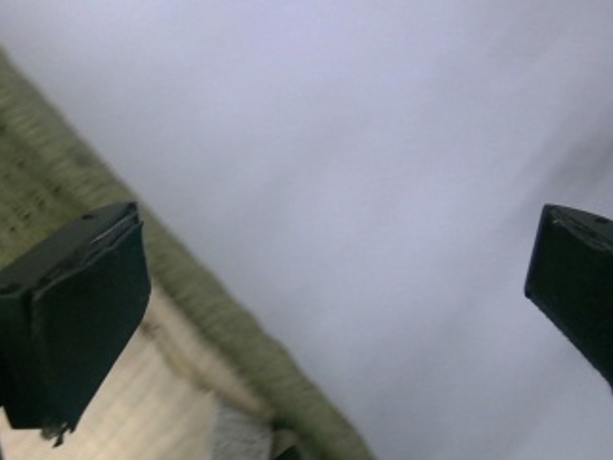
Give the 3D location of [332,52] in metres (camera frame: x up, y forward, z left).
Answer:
(0.111, 0.259, -0.016)

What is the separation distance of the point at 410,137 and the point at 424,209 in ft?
0.149

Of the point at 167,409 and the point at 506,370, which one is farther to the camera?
the point at 506,370

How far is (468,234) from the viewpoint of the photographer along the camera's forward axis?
23.7cm

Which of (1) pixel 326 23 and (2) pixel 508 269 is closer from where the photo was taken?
(2) pixel 508 269

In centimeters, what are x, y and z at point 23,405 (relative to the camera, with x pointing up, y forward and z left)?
(-2.7, 6.5, 4.4)

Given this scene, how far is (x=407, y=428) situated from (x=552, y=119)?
20.1cm

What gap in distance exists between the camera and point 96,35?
0.847 feet

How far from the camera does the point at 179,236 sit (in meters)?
0.232

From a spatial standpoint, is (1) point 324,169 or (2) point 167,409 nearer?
(2) point 167,409

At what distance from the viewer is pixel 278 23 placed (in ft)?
0.860

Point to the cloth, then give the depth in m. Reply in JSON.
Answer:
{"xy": [236, 340], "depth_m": 0.203}

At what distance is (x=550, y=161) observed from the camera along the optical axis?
0.247 metres

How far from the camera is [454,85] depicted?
25.6 centimetres

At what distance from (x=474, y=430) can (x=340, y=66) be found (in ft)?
0.724

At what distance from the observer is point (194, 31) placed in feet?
0.853

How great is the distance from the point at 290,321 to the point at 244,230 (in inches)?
2.20

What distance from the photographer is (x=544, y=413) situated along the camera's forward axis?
0.218 m
